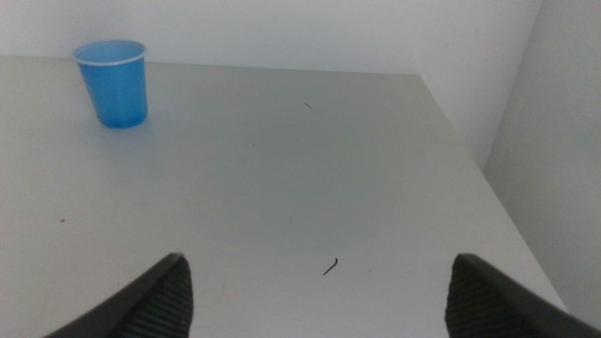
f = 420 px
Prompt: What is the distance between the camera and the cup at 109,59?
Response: 0.454 metres.

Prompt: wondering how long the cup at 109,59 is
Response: 0.094 metres.

